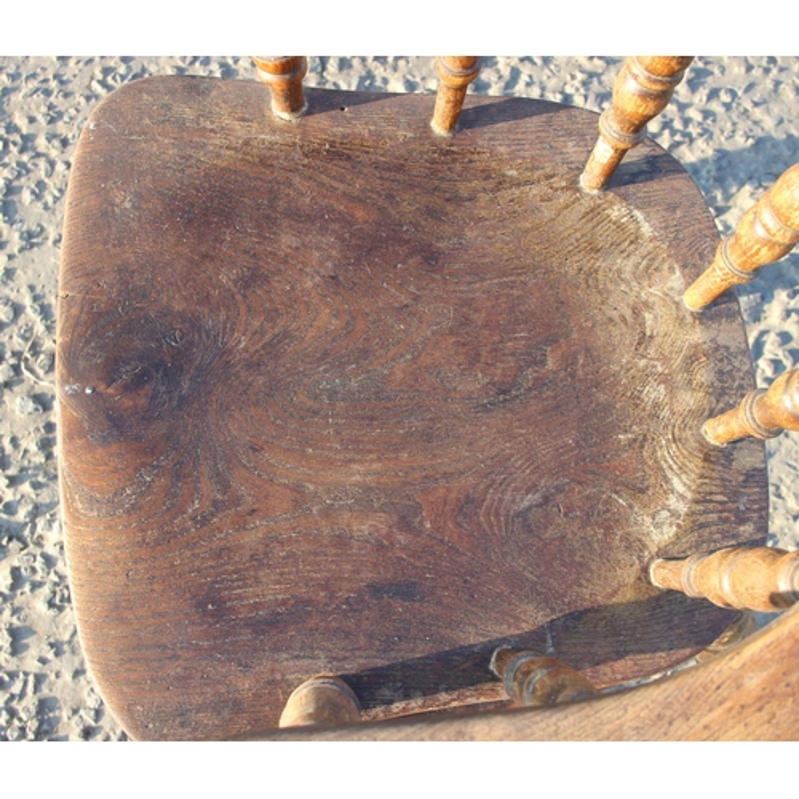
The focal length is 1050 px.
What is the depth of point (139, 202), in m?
0.62
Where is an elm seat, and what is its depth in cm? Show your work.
Location: (379, 403)
Edges: (58, 379), (758, 441)
Apparent size = √((758 - 58)² + (441 - 379)²) = 703 px
Physical size ≈ 41.0 cm
Depth = focal length × physical size / apparent size = 1050 × 41.0 / 703 = 61.2 cm
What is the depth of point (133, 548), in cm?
59.1
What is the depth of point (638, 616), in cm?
59.5
